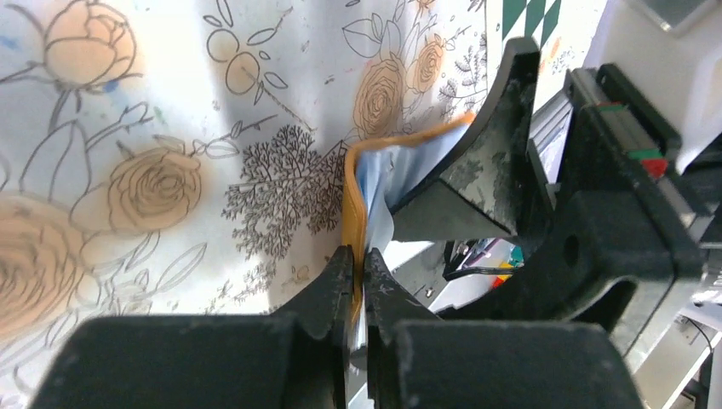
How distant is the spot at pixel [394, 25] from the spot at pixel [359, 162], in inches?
Just about 2.4 in.
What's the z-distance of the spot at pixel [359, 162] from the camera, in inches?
About 6.6 in from the camera.
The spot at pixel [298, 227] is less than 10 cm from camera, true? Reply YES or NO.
NO
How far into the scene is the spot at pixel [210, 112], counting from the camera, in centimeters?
About 10.8 cm from the camera.
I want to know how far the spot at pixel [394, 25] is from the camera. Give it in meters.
0.157 m.
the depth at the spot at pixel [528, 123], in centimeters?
Roughly 15.5 cm.
